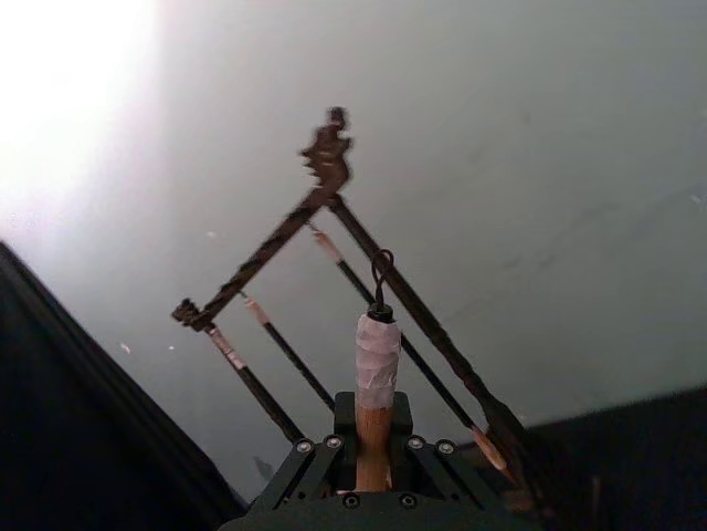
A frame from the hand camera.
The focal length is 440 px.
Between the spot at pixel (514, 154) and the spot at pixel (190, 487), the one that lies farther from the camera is the spot at pixel (190, 487).
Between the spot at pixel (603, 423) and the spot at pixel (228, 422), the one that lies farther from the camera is the spot at pixel (228, 422).
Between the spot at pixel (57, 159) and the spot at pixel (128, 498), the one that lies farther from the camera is the spot at pixel (128, 498).
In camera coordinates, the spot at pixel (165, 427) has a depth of 104.6 cm.
